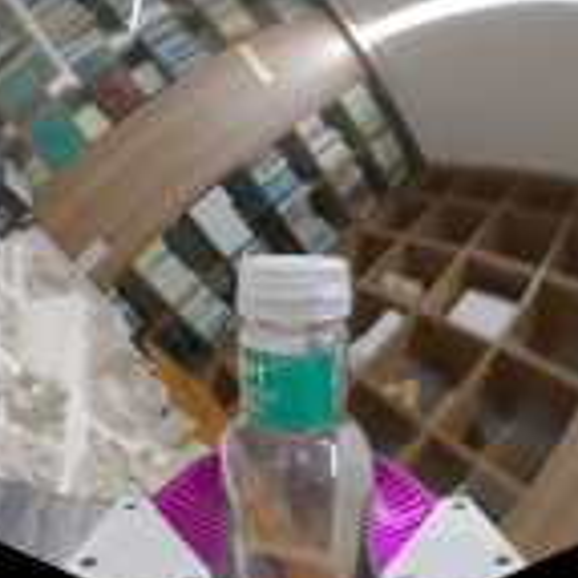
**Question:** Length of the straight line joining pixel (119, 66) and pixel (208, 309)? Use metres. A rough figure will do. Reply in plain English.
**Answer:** As the crow flies, pixel (119, 66) to pixel (208, 309) is 1.8 meters.

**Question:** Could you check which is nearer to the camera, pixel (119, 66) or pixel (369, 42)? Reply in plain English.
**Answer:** Of pixel (119, 66) and pixel (369, 42), nearest the camera position is pixel (119, 66).

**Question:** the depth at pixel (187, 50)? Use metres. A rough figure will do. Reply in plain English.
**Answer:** As far as I can tell, pixel (187, 50) is 1.9 meters from the camera.

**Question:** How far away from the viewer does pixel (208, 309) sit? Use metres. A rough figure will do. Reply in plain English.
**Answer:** Pixel (208, 309) appears at a camera distance of 2.4 meters.

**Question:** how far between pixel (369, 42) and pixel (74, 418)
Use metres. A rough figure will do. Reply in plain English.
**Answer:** The real-world distance between pixel (369, 42) and pixel (74, 418) is approximately 3.2 meters.

